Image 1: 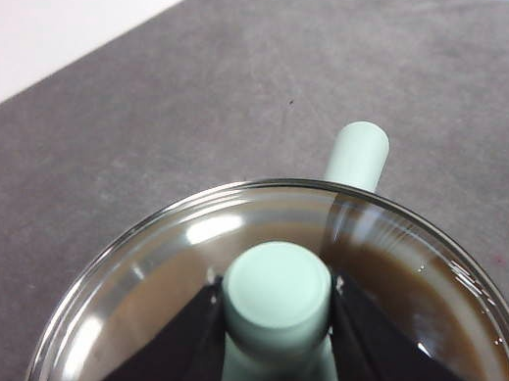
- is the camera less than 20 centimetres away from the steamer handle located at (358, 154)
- no
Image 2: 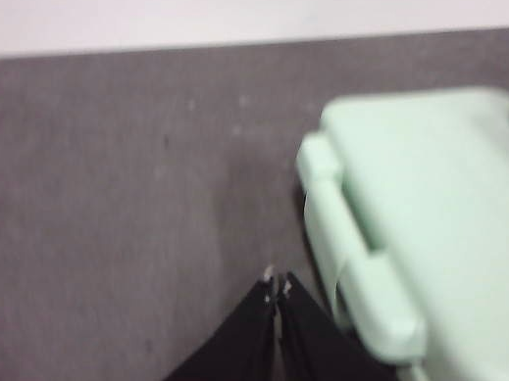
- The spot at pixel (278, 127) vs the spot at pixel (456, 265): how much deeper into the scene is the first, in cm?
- 27.2 centimetres behind.
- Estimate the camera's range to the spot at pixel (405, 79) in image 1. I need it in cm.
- 50.0 centimetres, roughly.
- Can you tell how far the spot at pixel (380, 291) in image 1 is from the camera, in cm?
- 17.6 centimetres from the camera.
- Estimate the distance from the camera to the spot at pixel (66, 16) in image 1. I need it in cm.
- I'd estimate 55.2 centimetres.
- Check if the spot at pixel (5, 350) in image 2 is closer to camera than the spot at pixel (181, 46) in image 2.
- yes
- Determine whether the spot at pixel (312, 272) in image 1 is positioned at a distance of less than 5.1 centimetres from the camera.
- no
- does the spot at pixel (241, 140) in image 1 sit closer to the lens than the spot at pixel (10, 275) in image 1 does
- no
